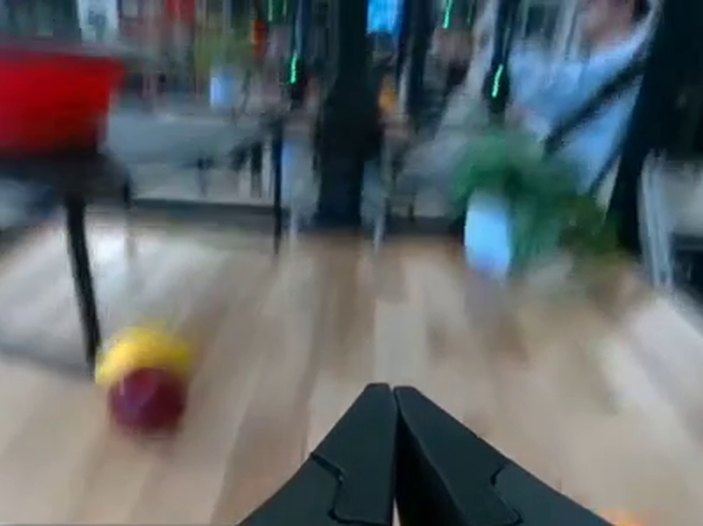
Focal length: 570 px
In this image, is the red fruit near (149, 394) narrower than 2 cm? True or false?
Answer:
False
